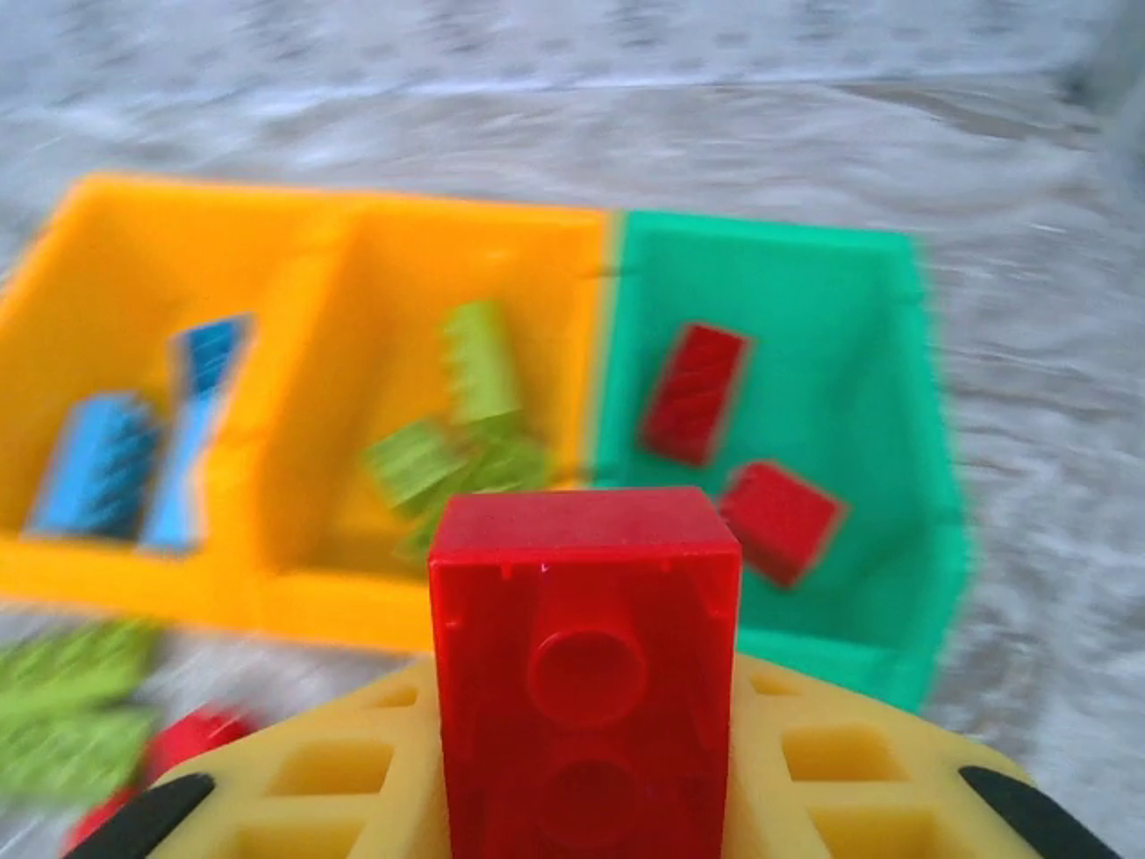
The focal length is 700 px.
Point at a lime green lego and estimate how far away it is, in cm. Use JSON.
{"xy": [77, 756], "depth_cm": 25.3}
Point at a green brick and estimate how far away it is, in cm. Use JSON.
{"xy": [487, 401], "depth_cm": 29.8}
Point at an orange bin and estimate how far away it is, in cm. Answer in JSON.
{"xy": [347, 281], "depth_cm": 29.3}
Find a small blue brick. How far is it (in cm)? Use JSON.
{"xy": [93, 493], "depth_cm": 28.4}
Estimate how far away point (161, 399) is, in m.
0.34
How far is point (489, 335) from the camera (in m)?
0.32
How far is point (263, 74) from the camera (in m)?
0.47
